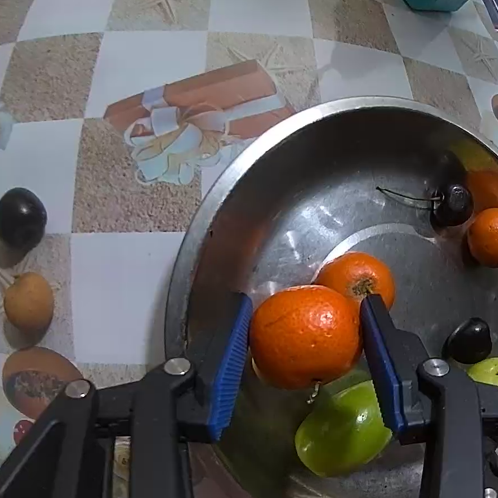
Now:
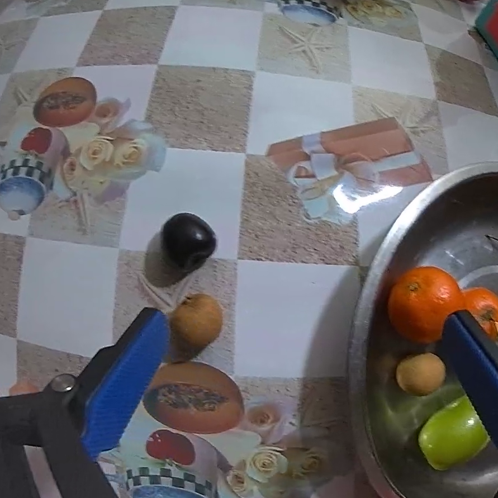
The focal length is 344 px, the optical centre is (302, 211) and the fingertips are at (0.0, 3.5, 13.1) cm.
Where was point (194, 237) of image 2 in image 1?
[20, 212]
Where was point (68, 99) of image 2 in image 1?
out of view
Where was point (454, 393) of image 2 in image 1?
[348, 381]
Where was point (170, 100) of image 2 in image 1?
[21, 75]
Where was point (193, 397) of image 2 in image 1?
[43, 385]
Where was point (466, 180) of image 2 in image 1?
[334, 117]
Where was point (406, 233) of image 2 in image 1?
[239, 183]
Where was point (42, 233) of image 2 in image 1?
out of view
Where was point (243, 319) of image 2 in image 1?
[79, 298]
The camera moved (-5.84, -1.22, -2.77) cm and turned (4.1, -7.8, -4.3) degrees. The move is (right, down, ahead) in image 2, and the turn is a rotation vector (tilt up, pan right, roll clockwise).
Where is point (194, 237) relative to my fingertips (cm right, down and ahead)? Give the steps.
In image 1: (20, 212)
Lens distortion: too large to triangulate
Depth: about 15.8 cm
Right of the camera = (x - centre x) * depth / focal length = (194 - 302) * 15.8 / 344 = -5.0 cm
Down from the camera = (y - centre y) * depth / focal length = (237 - 211) * 15.8 / 344 = 1.2 cm
Offset = (right, down, depth) - fingertips = (-5.0, 1.2, 15.8) - (0.0, 3.5, 13.1) = (-5.0, -2.3, 2.7) cm
Would closing now pinch that exact spot? no
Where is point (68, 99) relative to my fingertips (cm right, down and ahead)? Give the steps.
In image 1: out of view, so can't triangulate
Depth: about 18.6 cm
Right of the camera: about -16.0 cm
Down from the camera: about -7.6 cm
Offset = (right, down, depth) - fingertips = (-16.0, -7.6, 18.6) - (0.0, 3.5, 13.1) = (-16.0, -11.1, 5.5) cm
Would closing now pinch that exact spot? no
